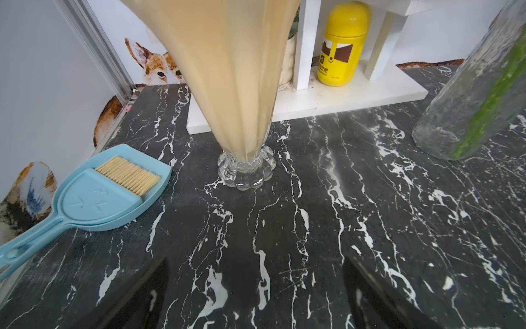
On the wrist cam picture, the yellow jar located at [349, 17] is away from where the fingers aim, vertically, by 147 millimeters up.
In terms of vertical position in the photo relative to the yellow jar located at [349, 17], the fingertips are further down.
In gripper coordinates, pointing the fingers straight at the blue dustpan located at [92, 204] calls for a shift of 216 millimeters left and 69 millimeters down.
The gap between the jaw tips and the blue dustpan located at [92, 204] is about 261 millimeters.
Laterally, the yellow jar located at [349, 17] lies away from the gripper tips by 151 millimeters right.
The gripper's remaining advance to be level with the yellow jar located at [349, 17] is 303 millimeters.
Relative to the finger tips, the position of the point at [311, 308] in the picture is lower.
